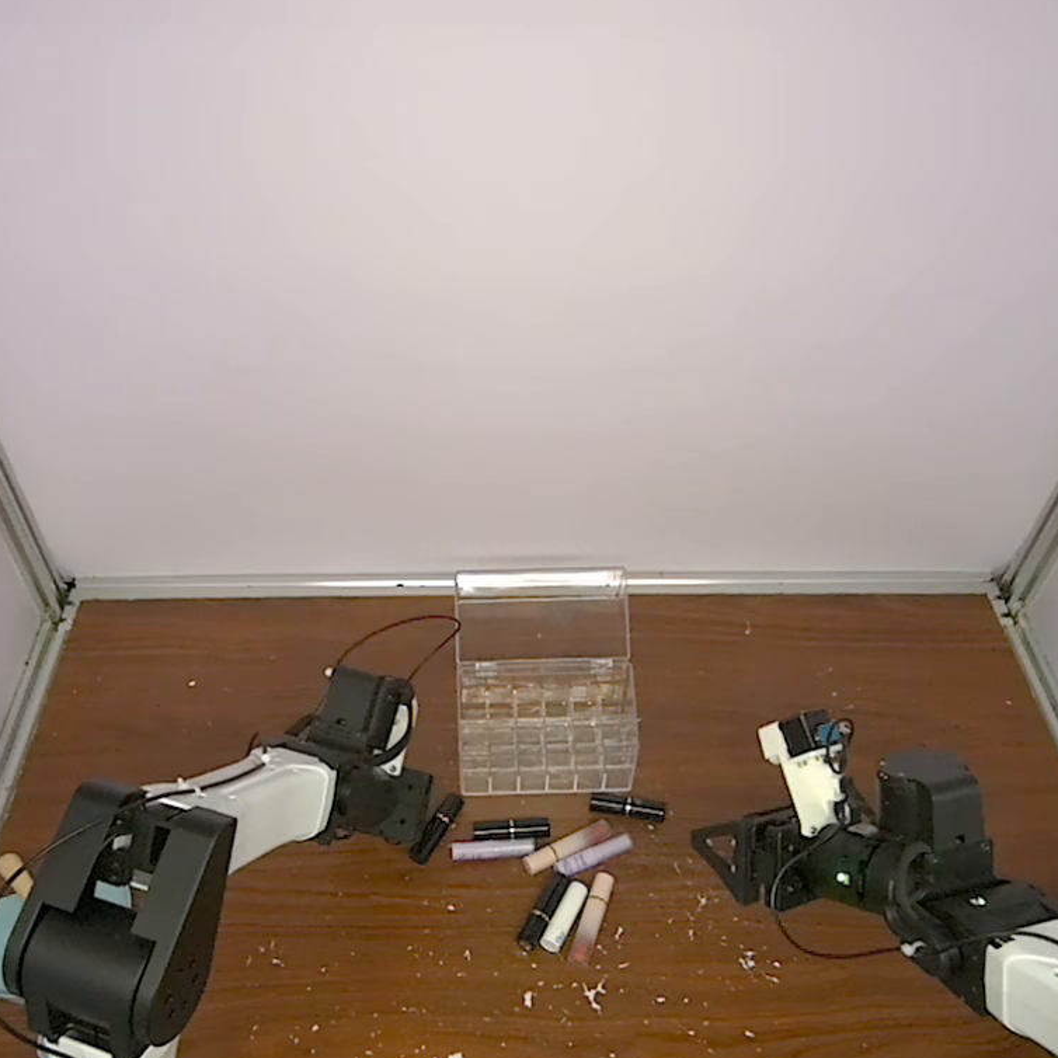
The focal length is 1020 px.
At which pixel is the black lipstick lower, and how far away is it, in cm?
(553, 884), 96.7 cm
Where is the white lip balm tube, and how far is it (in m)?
(568, 902), 0.953 m
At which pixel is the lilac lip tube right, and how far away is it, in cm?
(611, 848), 99.1 cm
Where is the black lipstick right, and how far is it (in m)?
(602, 800), 1.030 m
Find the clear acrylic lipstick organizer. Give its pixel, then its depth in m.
(546, 681), 1.083 m
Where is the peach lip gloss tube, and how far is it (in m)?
(540, 859), 0.984 m
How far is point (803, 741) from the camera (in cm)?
76.6
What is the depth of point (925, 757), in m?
0.701
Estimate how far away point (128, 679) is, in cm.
115.9
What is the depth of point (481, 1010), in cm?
90.0
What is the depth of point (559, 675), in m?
1.080
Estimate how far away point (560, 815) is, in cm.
102.8
